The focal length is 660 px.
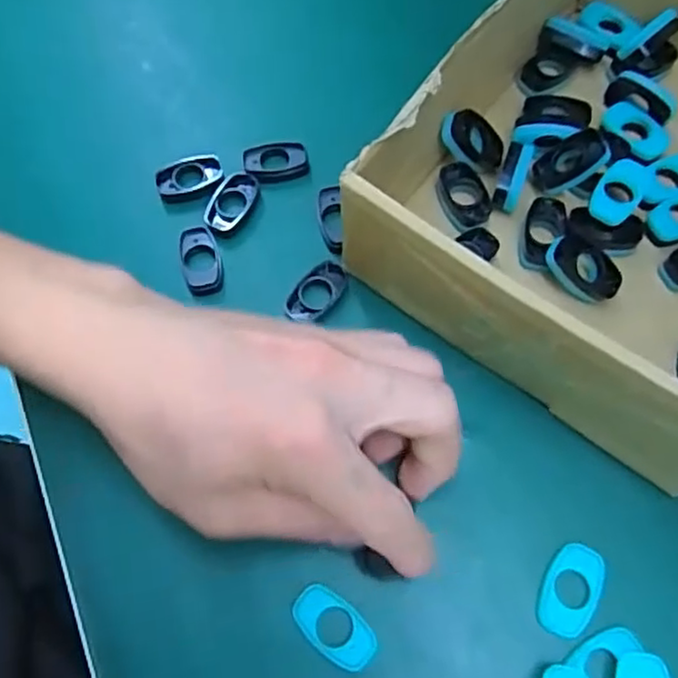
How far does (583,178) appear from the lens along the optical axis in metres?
0.300

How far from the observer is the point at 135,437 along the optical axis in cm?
20.7

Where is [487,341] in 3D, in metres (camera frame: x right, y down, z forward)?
(0.058, 0.001, 0.258)

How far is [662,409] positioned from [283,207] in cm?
18.8

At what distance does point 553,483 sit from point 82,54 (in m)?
0.655

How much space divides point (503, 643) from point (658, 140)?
0.762ft

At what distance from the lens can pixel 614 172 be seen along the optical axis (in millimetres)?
291

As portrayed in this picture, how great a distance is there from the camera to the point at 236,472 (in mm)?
199

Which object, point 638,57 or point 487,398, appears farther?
point 638,57

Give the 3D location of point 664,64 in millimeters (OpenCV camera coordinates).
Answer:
(164, -138, 333)

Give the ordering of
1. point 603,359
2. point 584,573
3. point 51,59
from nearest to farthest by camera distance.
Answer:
1. point 603,359
2. point 584,573
3. point 51,59

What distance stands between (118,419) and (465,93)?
207 millimetres

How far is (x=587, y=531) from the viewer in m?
0.255

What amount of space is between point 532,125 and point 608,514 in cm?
17.3

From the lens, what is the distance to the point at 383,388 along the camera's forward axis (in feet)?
0.702

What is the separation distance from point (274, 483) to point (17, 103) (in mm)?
713

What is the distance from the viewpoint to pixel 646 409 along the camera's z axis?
219 mm

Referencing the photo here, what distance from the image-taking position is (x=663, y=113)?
31.3 centimetres

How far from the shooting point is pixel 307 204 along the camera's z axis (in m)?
0.313

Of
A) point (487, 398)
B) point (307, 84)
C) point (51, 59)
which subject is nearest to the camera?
point (487, 398)

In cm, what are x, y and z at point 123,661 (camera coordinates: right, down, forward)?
(-8.0, 11.9, 24.4)

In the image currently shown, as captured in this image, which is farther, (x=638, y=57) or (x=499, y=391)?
(x=638, y=57)

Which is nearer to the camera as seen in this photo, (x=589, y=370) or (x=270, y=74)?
(x=589, y=370)
